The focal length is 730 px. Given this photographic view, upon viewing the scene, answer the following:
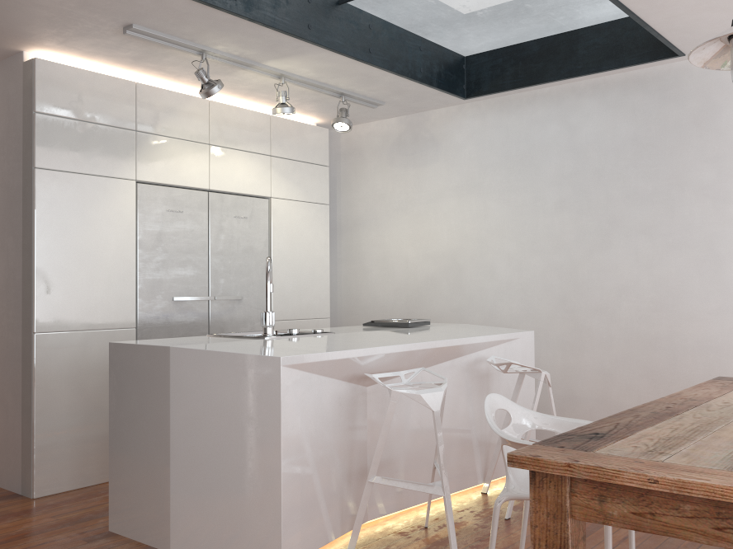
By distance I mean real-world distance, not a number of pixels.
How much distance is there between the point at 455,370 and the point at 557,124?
2.02m

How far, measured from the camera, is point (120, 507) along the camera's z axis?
10.7ft

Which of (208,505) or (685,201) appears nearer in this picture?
(208,505)

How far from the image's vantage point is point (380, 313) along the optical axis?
5893mm

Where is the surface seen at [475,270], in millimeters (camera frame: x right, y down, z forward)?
(792, -27, 5328)

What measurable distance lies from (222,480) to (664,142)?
329cm

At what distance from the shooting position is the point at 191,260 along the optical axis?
16.0ft

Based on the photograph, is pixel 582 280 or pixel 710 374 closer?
pixel 710 374

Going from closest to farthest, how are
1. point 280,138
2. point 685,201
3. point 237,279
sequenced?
point 685,201 → point 237,279 → point 280,138

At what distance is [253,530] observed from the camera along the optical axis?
2881 mm

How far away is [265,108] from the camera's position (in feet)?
18.1

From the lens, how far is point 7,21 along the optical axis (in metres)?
3.72

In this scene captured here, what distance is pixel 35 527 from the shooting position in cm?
354

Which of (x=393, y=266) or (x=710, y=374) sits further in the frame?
(x=393, y=266)

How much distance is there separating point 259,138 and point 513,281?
210 cm

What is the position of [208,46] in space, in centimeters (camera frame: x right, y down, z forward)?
(-89, -128, 412)

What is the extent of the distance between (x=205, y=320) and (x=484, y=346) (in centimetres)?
196

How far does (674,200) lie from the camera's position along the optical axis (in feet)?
14.5

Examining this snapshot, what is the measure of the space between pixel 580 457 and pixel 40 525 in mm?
2912

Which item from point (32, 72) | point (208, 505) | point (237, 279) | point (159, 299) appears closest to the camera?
point (208, 505)

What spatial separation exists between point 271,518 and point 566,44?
3518 mm

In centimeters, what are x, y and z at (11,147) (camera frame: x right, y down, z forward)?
(-205, -74, 425)

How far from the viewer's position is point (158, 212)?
469cm
